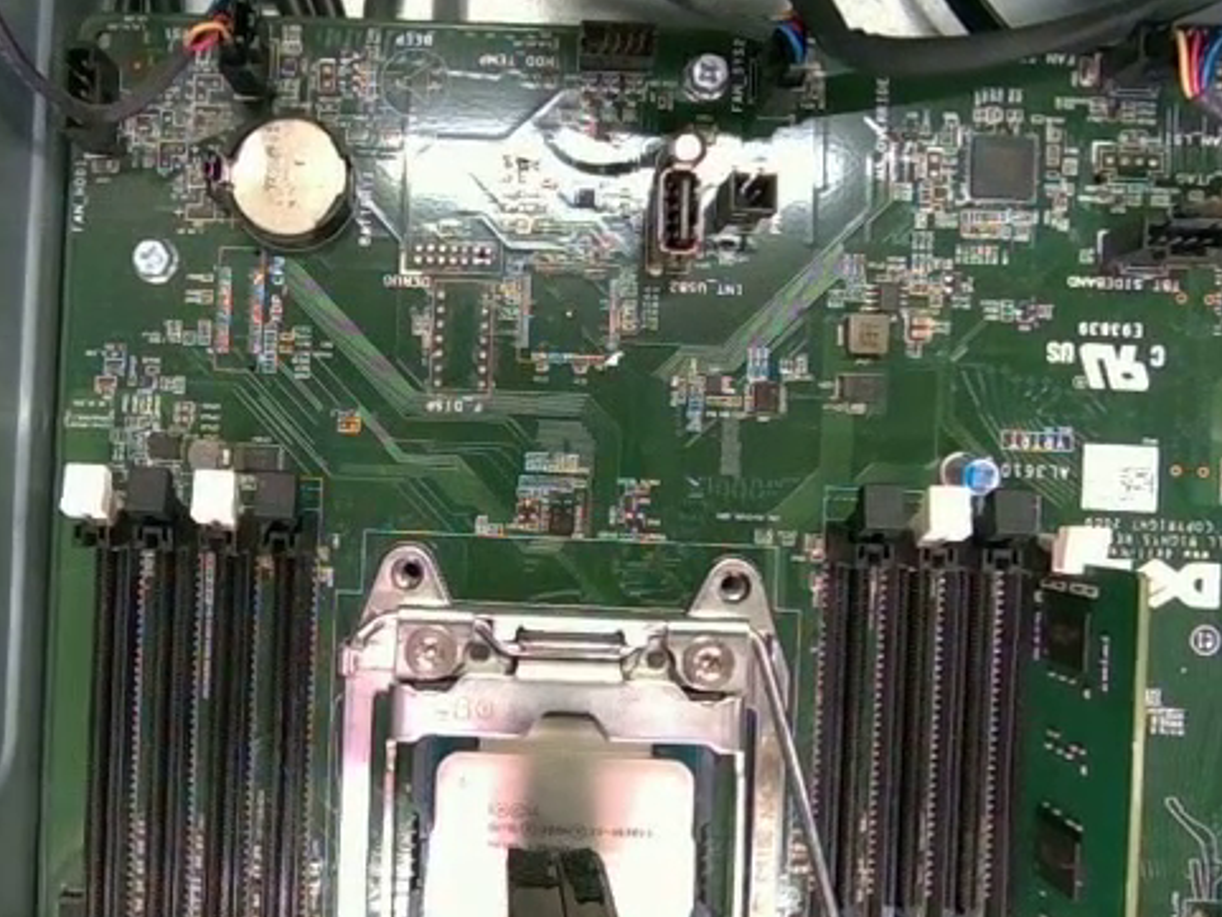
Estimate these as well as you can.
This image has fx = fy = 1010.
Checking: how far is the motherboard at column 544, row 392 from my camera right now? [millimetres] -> 174 mm
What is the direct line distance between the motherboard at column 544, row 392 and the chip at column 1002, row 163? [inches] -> 3.5 in
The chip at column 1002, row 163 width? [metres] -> 0.012 m
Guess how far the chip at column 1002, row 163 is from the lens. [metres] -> 0.173 m
